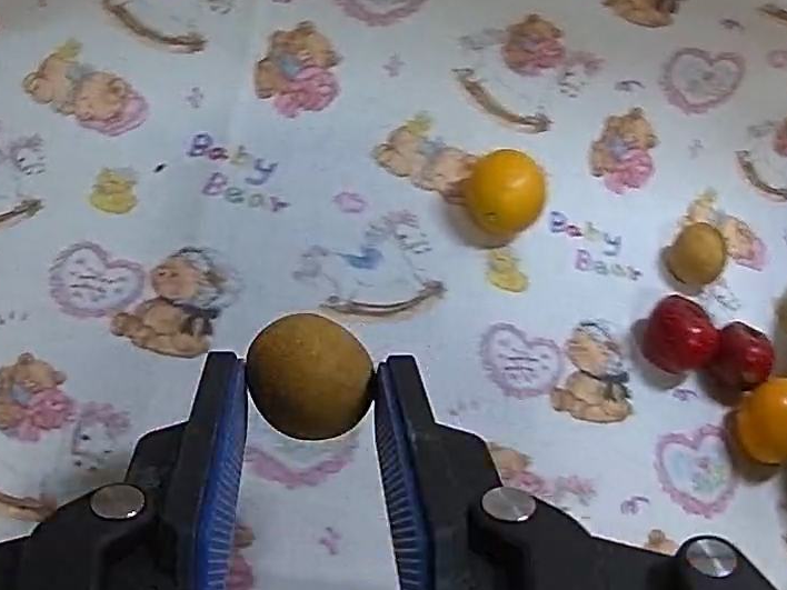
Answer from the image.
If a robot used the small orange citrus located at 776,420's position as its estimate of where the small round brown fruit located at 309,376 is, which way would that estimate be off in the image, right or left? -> right
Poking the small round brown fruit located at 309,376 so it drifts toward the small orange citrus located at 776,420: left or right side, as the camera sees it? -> left
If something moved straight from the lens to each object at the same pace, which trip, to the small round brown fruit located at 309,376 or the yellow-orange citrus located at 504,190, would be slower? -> the yellow-orange citrus
